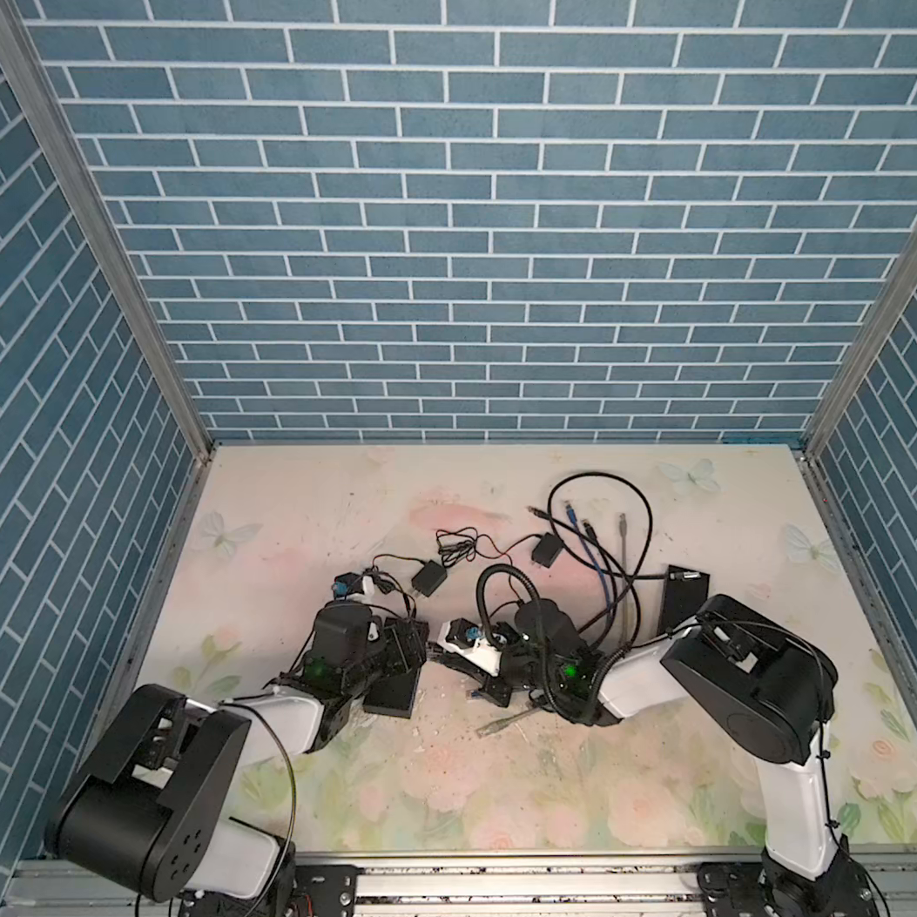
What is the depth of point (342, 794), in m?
0.833
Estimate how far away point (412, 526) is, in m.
1.119
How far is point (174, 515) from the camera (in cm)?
119.1
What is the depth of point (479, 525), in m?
1.121
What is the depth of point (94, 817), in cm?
43.9
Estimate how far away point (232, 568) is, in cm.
106.3
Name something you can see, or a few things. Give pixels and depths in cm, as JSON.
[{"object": "left black power adapter", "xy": [432, 576], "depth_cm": 103.0}, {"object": "black ethernet cable gold plug", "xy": [550, 518], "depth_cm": 111.6}]
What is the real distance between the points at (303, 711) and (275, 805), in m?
0.278
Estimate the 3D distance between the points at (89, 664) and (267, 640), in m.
0.245
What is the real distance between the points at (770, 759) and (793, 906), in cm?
24.4
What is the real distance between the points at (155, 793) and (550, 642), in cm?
43.3
